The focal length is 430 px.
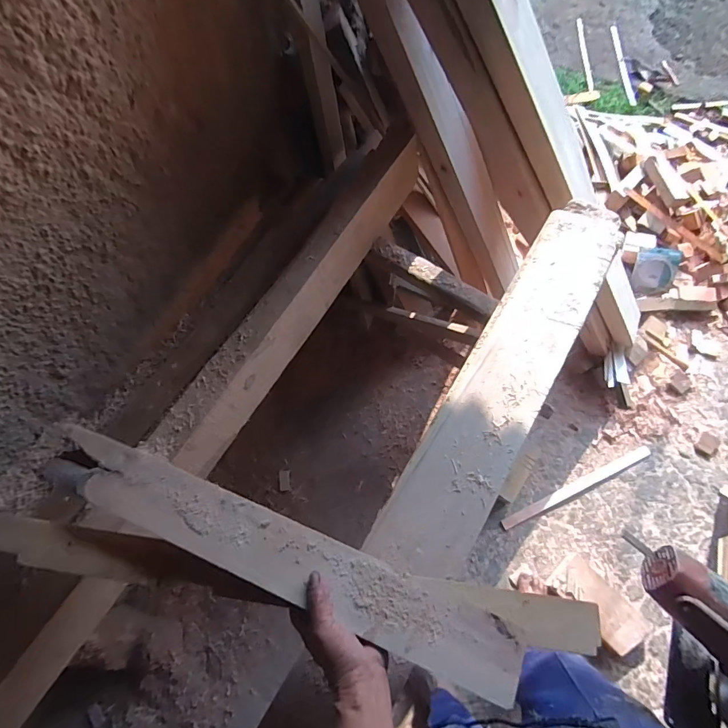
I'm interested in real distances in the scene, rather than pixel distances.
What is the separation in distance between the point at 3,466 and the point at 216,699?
32.94 inches

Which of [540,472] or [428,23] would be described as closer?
[428,23]

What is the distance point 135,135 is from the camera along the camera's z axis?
0.70 m

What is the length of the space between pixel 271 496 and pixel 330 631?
88.8 centimetres

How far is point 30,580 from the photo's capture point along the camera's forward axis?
25.41 inches

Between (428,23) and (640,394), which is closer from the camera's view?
(428,23)

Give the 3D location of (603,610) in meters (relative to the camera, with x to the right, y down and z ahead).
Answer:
(0.623, 0.642, 1.073)

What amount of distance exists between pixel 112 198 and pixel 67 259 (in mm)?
118

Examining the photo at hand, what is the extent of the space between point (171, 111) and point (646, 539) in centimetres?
151.6

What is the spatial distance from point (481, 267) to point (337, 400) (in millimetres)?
612

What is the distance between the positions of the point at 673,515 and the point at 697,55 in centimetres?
218.2

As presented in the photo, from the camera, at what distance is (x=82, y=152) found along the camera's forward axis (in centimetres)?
64.2

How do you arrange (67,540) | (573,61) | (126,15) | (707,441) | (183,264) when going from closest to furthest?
(67,540)
(126,15)
(183,264)
(707,441)
(573,61)

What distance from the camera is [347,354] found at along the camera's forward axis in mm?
1447

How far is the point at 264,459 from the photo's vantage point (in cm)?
135.9

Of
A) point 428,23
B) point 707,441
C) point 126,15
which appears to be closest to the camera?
point 126,15

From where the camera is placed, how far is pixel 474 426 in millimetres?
672

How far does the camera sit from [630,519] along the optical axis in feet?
3.95

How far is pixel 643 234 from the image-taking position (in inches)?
57.02

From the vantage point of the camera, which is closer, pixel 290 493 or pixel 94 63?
pixel 94 63

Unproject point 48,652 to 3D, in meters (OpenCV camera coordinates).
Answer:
(-0.459, 0.423, 0.636)

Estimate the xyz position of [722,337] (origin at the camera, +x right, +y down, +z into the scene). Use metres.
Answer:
(1.173, -0.083, 1.362)

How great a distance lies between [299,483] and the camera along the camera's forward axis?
1318 millimetres
